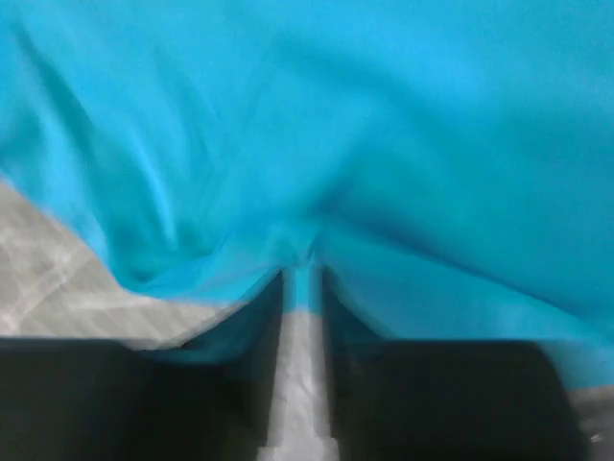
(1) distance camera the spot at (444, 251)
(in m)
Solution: 0.216 metres
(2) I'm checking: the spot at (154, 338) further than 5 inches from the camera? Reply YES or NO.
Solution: YES
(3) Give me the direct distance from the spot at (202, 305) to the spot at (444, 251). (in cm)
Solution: 15.6 centimetres
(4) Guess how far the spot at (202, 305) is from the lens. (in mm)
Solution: 247 millimetres
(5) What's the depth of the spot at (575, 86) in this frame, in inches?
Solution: 7.2 inches
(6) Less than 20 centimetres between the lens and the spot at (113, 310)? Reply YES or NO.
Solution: NO
